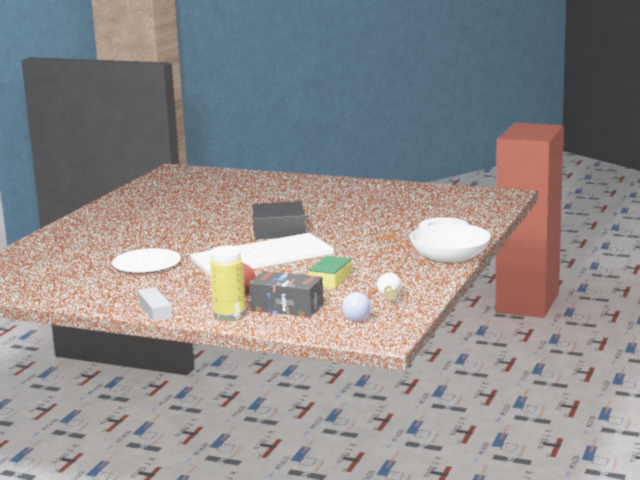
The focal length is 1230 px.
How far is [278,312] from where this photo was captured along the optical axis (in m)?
2.480

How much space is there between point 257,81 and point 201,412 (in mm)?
2010

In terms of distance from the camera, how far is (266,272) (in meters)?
2.537

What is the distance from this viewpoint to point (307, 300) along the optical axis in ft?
8.031

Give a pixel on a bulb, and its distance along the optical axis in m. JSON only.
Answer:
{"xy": [389, 285], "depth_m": 2.510}

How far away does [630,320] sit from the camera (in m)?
4.257

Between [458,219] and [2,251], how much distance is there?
43.13 inches

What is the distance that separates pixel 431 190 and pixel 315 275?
76.6 centimetres

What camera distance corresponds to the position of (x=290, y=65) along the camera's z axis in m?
5.380

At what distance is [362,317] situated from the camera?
2410 millimetres

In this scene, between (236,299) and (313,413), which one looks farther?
(313,413)

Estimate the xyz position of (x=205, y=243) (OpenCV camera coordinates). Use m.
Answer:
(-0.274, 0.008, 2.928)

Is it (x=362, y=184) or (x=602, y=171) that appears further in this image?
(x=602, y=171)

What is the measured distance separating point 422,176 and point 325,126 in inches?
25.83

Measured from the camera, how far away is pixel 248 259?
275.5cm

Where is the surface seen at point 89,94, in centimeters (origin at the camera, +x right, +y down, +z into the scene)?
(-70.7, -44.6, 375.9)

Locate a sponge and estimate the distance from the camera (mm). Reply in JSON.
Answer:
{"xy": [332, 270], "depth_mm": 2606}

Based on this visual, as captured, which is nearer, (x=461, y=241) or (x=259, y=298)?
(x=259, y=298)

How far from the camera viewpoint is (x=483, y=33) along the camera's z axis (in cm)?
597.0
